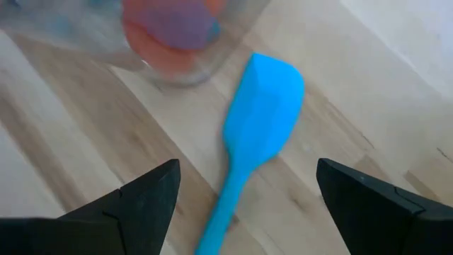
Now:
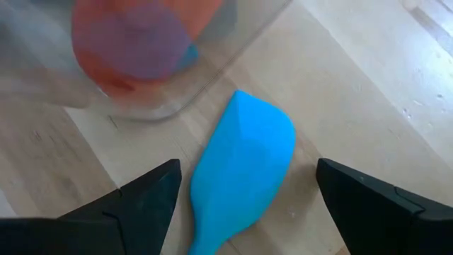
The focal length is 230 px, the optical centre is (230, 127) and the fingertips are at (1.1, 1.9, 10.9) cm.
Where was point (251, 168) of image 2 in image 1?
[271, 114]
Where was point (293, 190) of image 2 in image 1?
[307, 130]
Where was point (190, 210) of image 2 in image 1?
[225, 147]
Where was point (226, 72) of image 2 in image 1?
[243, 39]
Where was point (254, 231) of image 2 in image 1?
[276, 162]
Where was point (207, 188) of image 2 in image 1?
[237, 131]
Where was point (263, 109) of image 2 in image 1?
[276, 66]
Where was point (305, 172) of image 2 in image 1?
[316, 117]
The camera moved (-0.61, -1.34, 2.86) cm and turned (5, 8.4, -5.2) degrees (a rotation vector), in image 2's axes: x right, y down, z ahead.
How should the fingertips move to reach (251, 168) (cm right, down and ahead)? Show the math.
Match in image 1: (271, 114)
Lens distortion: small
Without the rotation = (271, 114) rotated by (-5, -8.4, 5.2) degrees = (237, 136)
Disparity in y = 136 - 168 = -32 px
Pixels from centre = 136 - 127 = 9 px
Depth = (focal length * move down - pixels from centre * move ahead) / disparity = (230 * (-1.34) - 9 * 2.86) / (-32) = (-308.2 - 25.74) / (-32) = -333.94 / (-32) = 10.4 cm
Right of the camera = (x - centre x) * depth / focal length = (251 - 230) * 10.4 / 230 = 0.9 cm
Down from the camera = (y - centre y) * depth / focal length = (168 - 127) * 10.4 / 230 = 1.9 cm
Offset = (right, down, depth) - fingertips = (0.9, 1.9, 10.4) - (1.1, 1.9, 10.9) = (-0.2, 0.0, -0.5) cm
Would closing now pinch that exact spot? yes
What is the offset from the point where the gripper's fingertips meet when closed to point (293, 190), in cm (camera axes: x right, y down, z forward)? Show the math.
Match in image 1: (307, 130)
Lens distortion: small
Without the rotation = (307, 130) rotated by (-5, -8.4, 5.2) degrees = (270, 155)
Disparity in y = 155 - 190 = -35 px
Pixels from centre = 155 - 127 = 28 px
Depth = (focal length * move down - pixels from centre * move ahead) / disparity = (230 * (-1.34) - 28 * 2.86) / (-35) = (-308.2 - 80.08) / (-35) = -388.28 / (-35) = 11.1 cm
Right of the camera = (x - centre x) * depth / focal length = (293 - 230) * 11.1 / 230 = 3.0 cm
Down from the camera = (y - centre y) * depth / focal length = (190 - 127) * 11.1 / 230 = 3.0 cm
Offset = (right, down, depth) - fingertips = (3.0, 3.0, 11.1) - (1.1, 1.9, 10.9) = (1.9, 1.1, 0.2) cm
Would closing now pinch that exact spot? maybe
